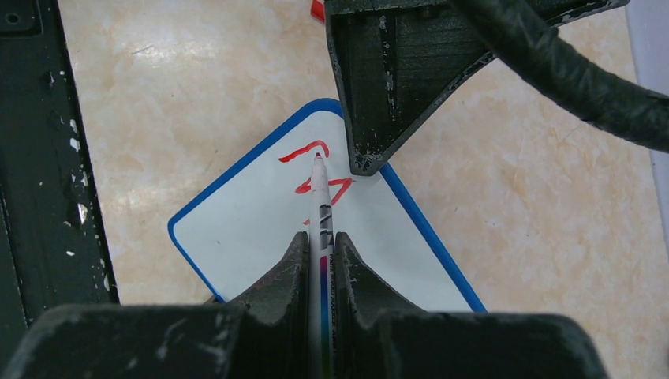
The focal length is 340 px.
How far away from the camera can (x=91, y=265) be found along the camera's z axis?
299 millimetres

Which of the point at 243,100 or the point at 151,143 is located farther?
the point at 243,100

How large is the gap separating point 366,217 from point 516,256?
1.024ft

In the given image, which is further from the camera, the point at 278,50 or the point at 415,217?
the point at 278,50

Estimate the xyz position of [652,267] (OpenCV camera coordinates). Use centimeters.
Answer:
(46.2, 10.9, 49.0)

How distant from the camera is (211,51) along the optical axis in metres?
0.333

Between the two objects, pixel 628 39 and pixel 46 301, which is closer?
pixel 46 301

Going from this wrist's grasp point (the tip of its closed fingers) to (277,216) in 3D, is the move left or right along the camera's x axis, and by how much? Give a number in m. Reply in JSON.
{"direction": "left", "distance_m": 0.036}

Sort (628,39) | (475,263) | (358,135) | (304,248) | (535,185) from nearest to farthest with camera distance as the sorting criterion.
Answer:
(304,248)
(358,135)
(475,263)
(535,185)
(628,39)

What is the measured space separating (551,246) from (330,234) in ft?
1.378

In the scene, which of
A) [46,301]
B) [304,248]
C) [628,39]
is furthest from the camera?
[628,39]

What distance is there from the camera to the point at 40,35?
0.293 metres

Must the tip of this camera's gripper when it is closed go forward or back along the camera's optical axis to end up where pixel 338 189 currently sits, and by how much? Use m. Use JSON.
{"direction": "forward", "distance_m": 0.053}

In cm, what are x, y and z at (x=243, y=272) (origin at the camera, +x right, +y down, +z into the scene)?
(-7.4, 6.5, 27.5)

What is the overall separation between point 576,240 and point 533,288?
3.70 inches

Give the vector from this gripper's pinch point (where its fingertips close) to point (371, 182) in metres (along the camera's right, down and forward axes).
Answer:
(0.024, -0.026, 0.040)

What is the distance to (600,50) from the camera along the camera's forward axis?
0.477m

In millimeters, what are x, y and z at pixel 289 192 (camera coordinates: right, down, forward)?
(-30, 0, 222)

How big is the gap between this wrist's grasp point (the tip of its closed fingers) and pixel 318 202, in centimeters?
1.6

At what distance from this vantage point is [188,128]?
0.325 meters

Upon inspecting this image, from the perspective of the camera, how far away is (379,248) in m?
0.209

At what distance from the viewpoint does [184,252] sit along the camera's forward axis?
29.8 centimetres

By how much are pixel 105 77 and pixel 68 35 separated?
1.82 inches

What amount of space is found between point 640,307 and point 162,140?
654 mm

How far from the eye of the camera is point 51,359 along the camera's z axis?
31mm

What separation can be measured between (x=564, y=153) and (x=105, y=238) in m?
0.542

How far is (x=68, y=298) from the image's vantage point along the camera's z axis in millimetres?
293
